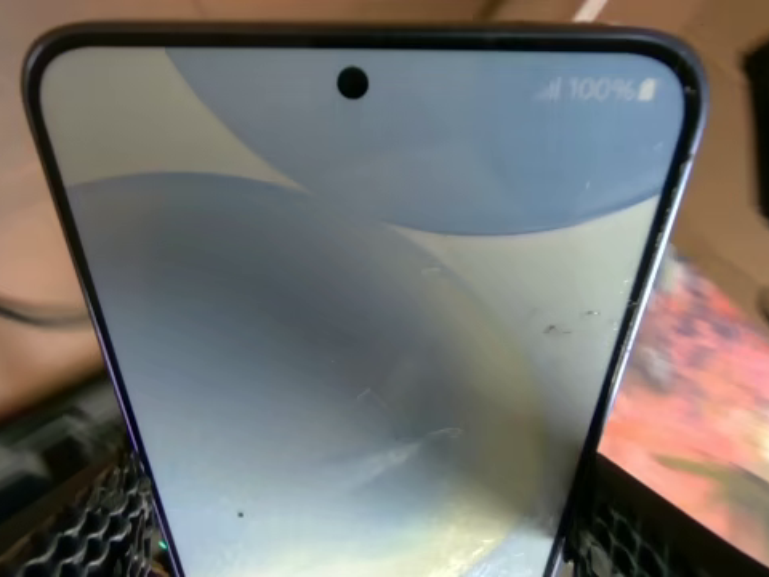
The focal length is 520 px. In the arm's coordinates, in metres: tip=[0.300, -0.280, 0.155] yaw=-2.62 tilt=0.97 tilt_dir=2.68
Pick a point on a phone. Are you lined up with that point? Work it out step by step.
Phone: pixel (367, 202)
Spot straight below the gripper: (366, 473)
Error right in the picture ≈ 0.021 m
Error up in the picture ≈ 0.042 m
Picture right, in the arm's axes = (cos(yaw), sin(yaw)) = (cos(-2.62), sin(-2.62)) = (-0.867, -0.498)
Picture up, in the arm's axes = (-sin(yaw), cos(yaw)) = (0.498, -0.867)
Move = error right * picture right + error up * picture up = 0.021 * (-0.867, -0.498) + 0.042 * (0.498, -0.867) = (0.003, -0.047) m
Goal = tip + move = (0.300, -0.280) + (0.003, -0.047) = (0.303, -0.327) m
Distance to move = sqrt(0.003^2 + (-0.047)^2) = 0.047 m
Lined up (within 0.02 m)? 0.047 >= 0.02, so no
